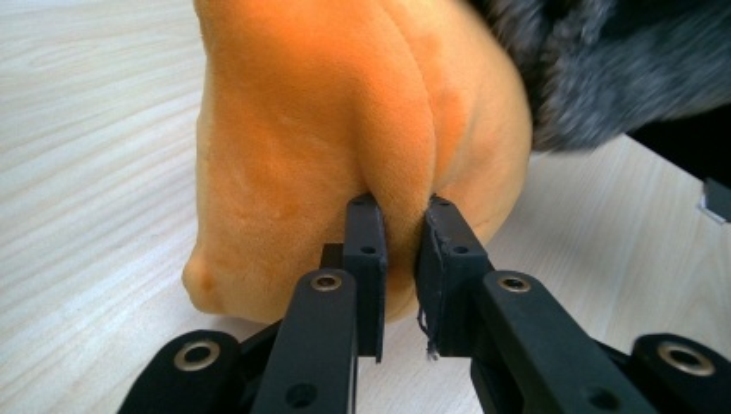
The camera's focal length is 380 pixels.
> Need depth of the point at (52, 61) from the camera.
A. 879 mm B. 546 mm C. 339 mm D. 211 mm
D.
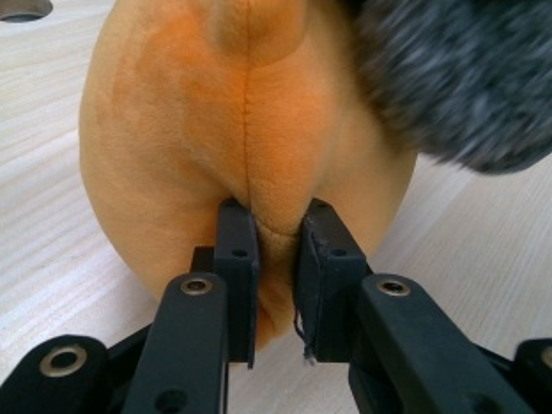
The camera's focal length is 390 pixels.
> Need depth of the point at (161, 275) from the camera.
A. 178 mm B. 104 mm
B.
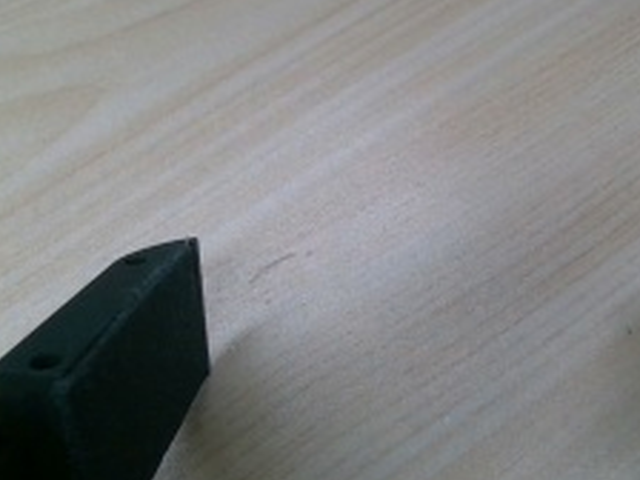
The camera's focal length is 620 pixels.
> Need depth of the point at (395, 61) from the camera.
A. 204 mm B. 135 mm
B.
